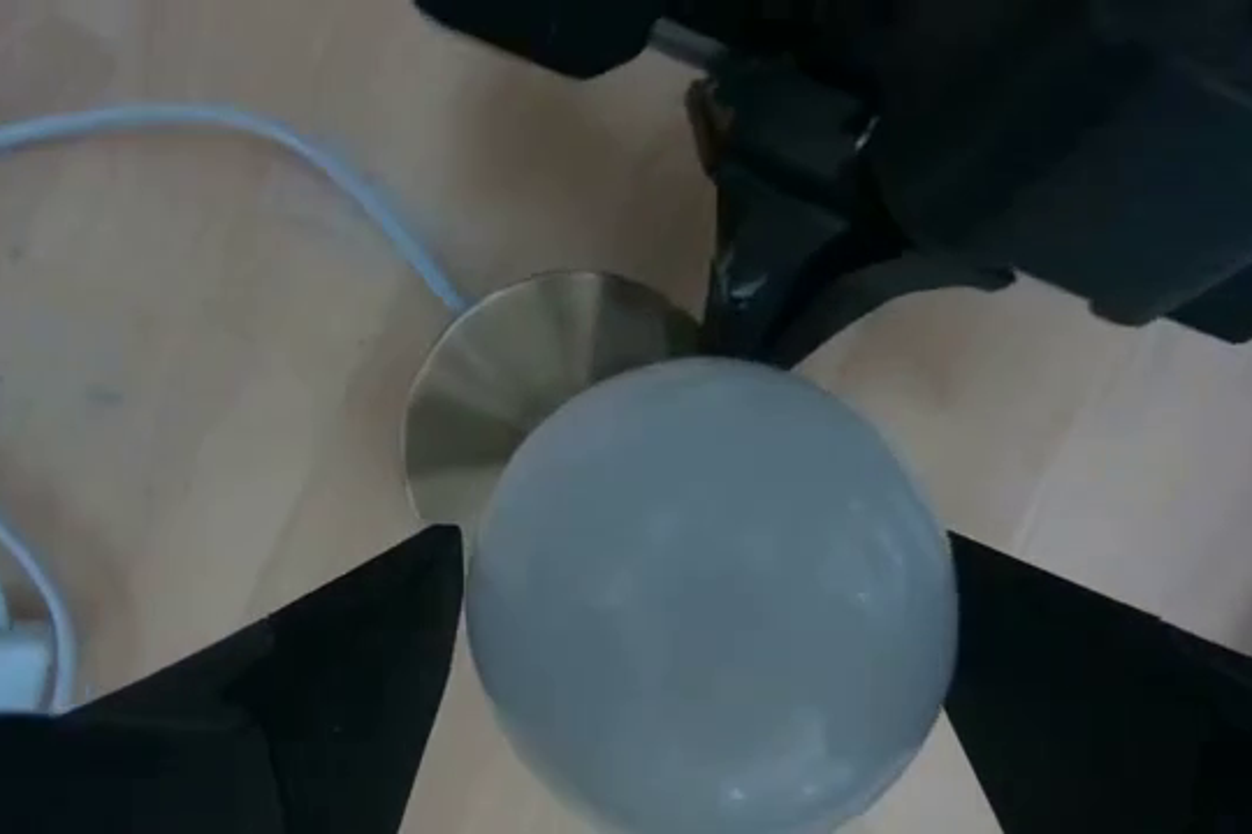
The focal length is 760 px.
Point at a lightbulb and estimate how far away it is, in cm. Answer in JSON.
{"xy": [710, 598], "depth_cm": 8.3}
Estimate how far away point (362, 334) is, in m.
0.208
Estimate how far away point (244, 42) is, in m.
0.193
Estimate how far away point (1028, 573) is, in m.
0.087
